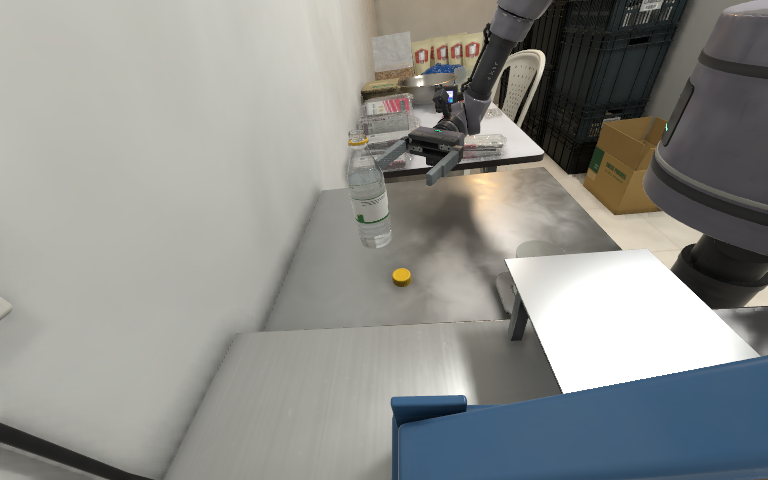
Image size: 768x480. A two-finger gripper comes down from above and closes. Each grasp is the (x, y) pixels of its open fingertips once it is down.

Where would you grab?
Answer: [[385, 281], [417, 277]]

